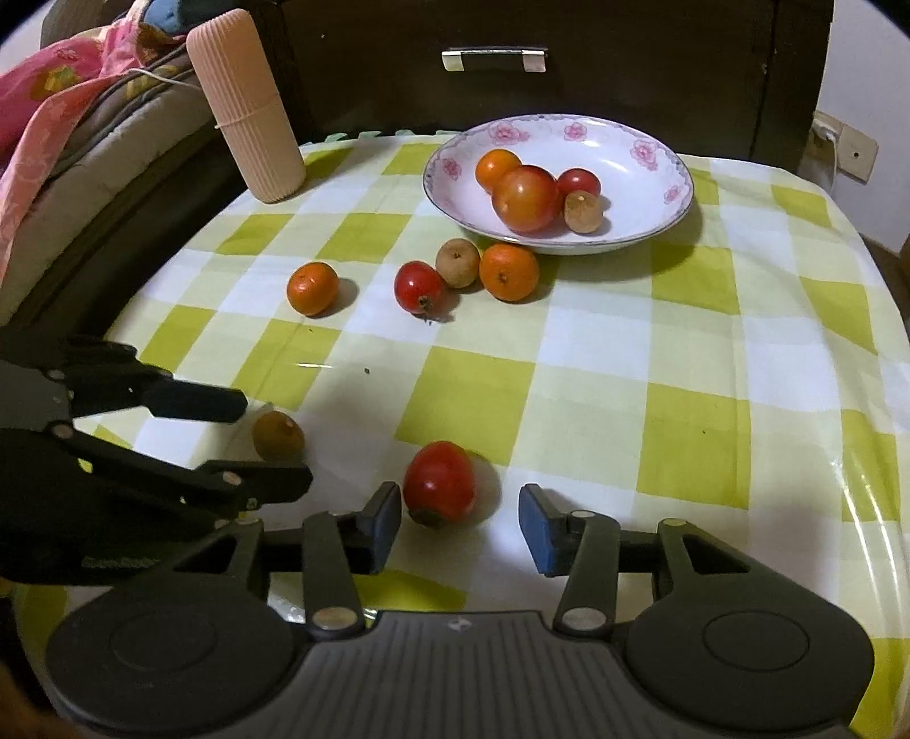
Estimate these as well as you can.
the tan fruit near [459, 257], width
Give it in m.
about 0.028 m

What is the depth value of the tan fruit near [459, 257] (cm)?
about 22.9 cm

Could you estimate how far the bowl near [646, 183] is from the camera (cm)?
about 26.2 cm

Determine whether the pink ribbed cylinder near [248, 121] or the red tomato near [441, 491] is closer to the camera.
the red tomato

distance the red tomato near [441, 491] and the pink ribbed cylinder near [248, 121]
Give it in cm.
about 33.4 cm

